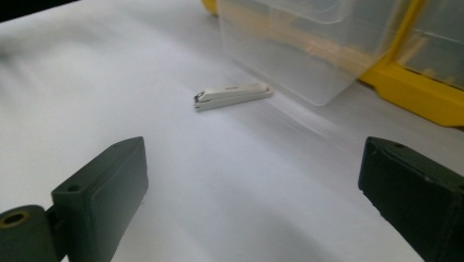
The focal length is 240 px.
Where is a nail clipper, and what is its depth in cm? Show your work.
Position in the image: (232, 95)
Edge pixels: (194, 102), (269, 87)
Span in pixels = sqrt((269 - 194)^2 + (102 - 87)^2) = 76 px
Physical span: about 7.0 cm
Depth = focal length * physical span / span in pixels = 240 * 7.0 / 76 = 22.1 cm
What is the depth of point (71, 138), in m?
0.203
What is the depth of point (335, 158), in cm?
17.2
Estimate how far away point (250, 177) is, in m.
0.167
